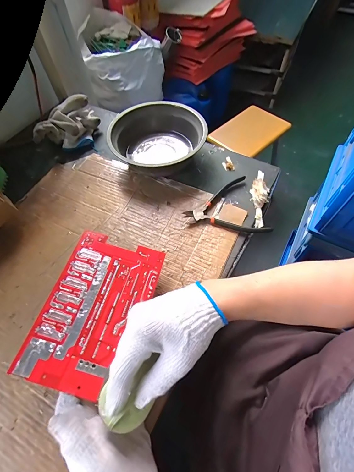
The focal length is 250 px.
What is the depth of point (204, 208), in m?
0.44
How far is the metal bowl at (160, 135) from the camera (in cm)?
51.3
